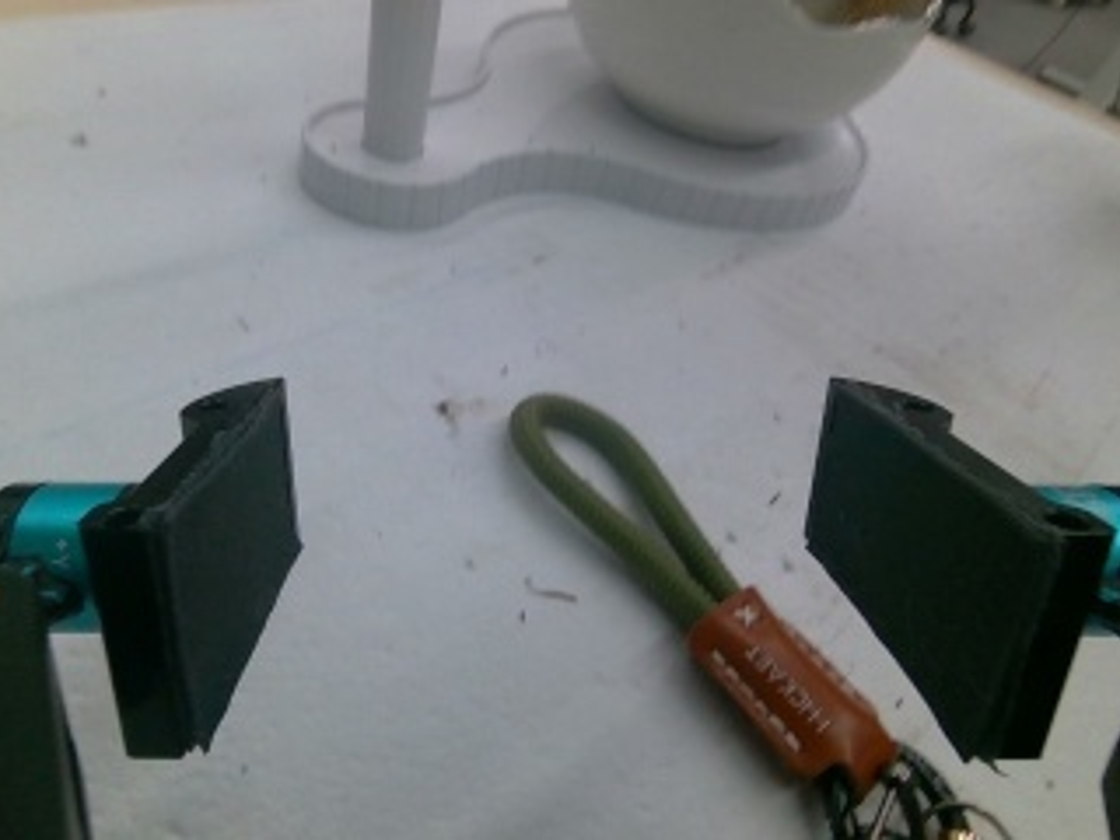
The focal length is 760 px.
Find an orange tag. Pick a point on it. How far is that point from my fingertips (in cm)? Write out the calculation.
Where the fingertips would meet: at (551, 470), depth ≈ 11.4 cm
Orange tag: at (803, 705), depth ≈ 13.8 cm
Ahead = object depth − fingertip depth = 13.8 − 11.4 = 2.4 cm
Right of the fingertips ≈ 4.8 cm
Down from the fingertips ≈ 4.5 cm
Distance = √(ahead² + right² + down²) = √(2.4² + 4.8² + 4.5²) = 7.0 cm
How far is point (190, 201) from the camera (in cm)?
23.0
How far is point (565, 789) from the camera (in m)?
0.133
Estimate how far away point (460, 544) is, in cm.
16.4
